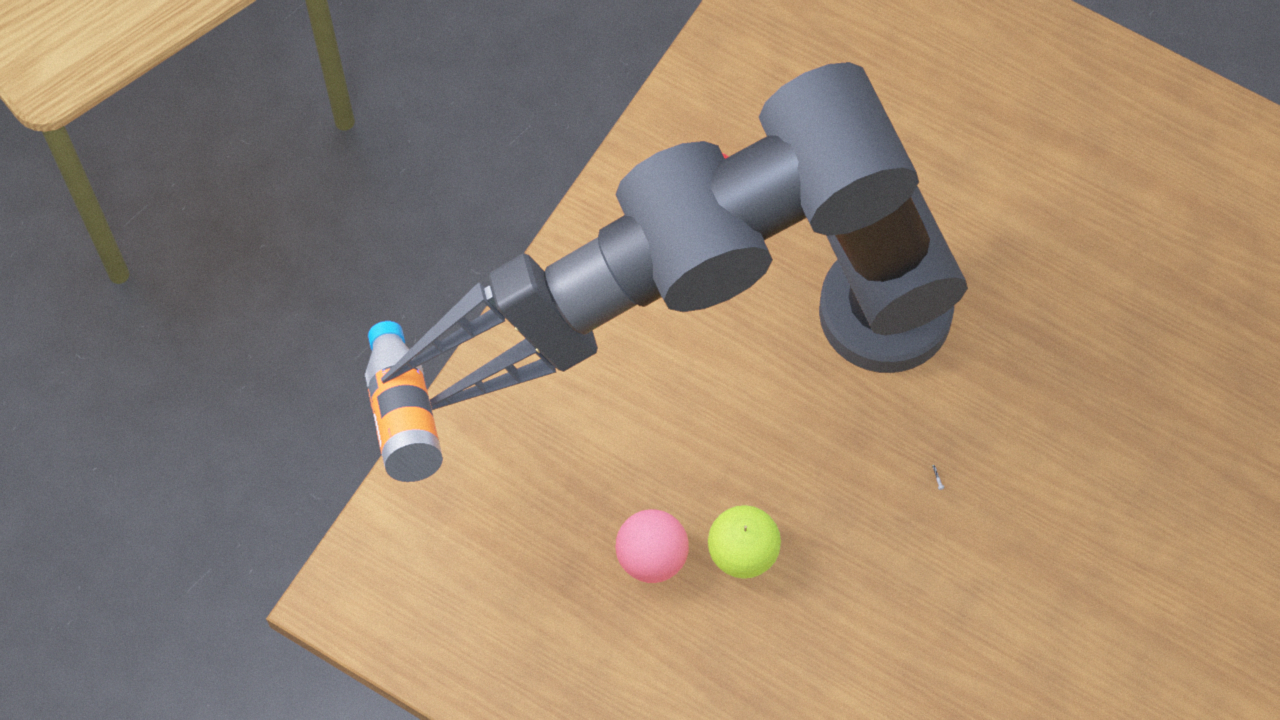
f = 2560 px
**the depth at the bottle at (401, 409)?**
7.0 feet

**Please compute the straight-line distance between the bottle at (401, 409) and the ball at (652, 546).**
1.0 feet

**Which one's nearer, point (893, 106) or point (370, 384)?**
point (370, 384)

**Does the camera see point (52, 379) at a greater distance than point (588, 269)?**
yep

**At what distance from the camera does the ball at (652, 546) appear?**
7.5 feet

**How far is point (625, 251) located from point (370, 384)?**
0.8 feet

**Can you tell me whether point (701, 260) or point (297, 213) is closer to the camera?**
point (701, 260)

